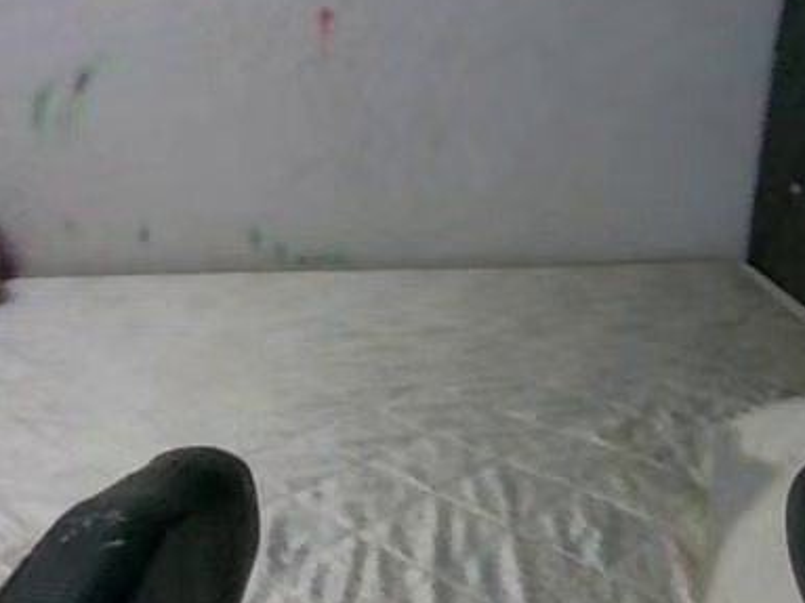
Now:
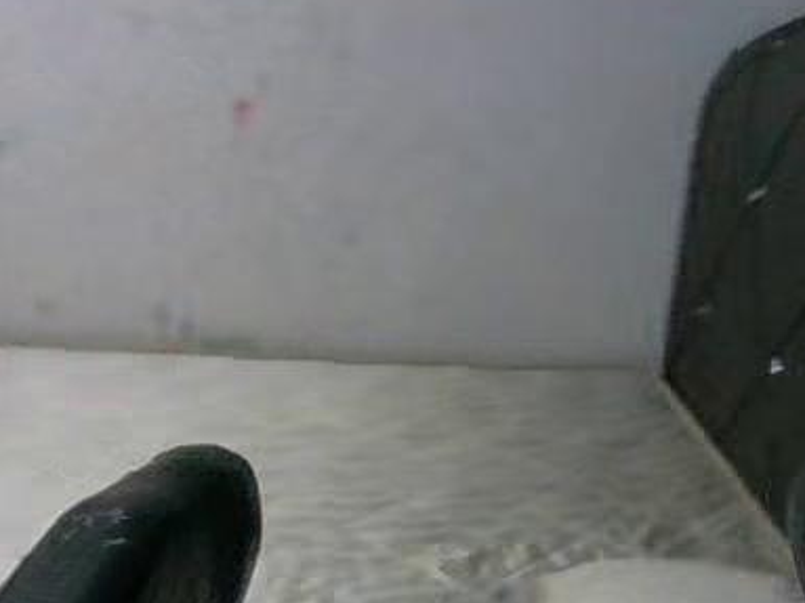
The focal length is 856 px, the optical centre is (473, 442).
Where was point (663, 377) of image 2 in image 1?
[748, 263]
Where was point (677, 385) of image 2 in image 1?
[765, 269]
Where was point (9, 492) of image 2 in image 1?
[169, 397]
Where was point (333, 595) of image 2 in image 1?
[507, 463]
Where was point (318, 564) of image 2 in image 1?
[482, 439]
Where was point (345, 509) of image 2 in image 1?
[490, 392]
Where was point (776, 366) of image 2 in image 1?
out of view
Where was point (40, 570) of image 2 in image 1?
on the gripper
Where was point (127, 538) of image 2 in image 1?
on the gripper
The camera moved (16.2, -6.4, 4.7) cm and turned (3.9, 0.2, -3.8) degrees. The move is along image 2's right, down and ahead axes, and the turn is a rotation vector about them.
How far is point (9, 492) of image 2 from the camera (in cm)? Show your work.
Same point in image 1: (169, 397)
Lens distortion: small
Corrected for the turn = (169, 397) rotated by (-3.9, -0.2, 3.8) degrees = (168, 435)
Parallax in x = 168 - 9 = 159 px
Pixels from centre = 168 - 473 = -305 px
Depth = (focal length · move right - pixels from centre · move ahead) / parallax = (856 · 16.2 - (-305) · 4.7) / 159 = (13867.2 - (-1433.5)) / 159 = 15300.7 / 159 = 96.2 cm
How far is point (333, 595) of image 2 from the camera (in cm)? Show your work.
Same point in image 1: (507, 463)
Lens distortion: small
Corrected for the turn = (507, 463) rotated by (-3.9, -0.2, 3.8) degrees = (501, 524)
Parallax in x = 501 - 333 = 168 px
Pixels from centre = 501 - 473 = 28 px
Depth = (focal length · move right - pixels from centre · move ahead) / parallax = (856 · 16.2 - 28 · 4.7) / 168 = (13867.2 - 131.6) / 168 = 13735.6 / 168 = 81.8 cm
